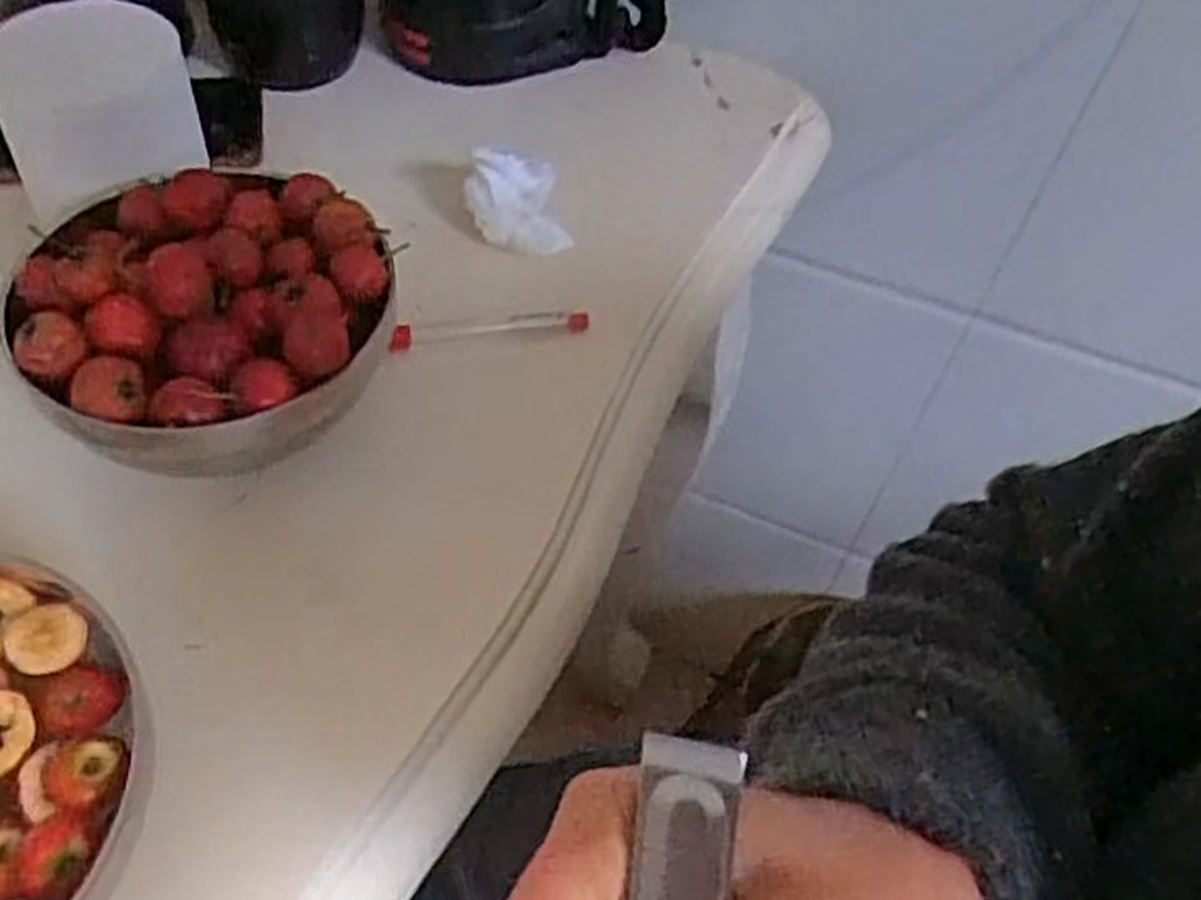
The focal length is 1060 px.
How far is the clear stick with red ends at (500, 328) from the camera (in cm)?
50.1
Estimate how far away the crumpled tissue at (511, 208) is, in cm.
54.1
